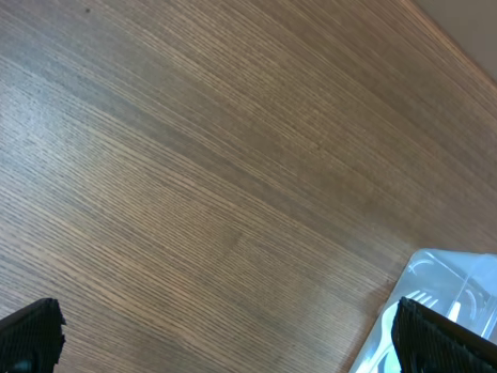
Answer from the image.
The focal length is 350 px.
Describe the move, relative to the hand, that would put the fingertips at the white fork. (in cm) Right: 12.7cm, then down: 21.0cm, then forward: 14.2cm.
